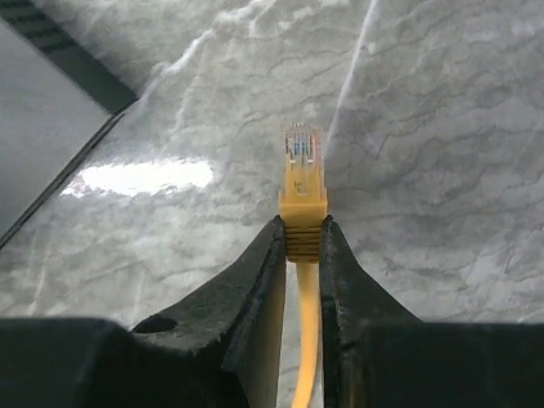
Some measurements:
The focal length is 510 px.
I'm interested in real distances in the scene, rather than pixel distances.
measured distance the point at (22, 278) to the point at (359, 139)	12.5cm
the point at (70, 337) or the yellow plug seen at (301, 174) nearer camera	The point at (70, 337)
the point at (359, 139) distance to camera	15.8cm
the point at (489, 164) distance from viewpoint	16.0cm
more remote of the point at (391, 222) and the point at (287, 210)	The point at (391, 222)
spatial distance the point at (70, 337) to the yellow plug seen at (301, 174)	10.8cm
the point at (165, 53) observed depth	15.0cm
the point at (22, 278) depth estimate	18.4cm
